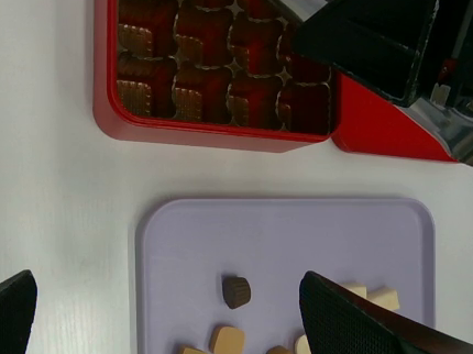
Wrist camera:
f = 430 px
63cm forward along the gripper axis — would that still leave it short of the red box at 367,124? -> no
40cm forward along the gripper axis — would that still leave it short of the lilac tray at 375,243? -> no
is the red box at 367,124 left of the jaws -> no
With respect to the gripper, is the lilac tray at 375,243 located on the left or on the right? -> Looks like right.
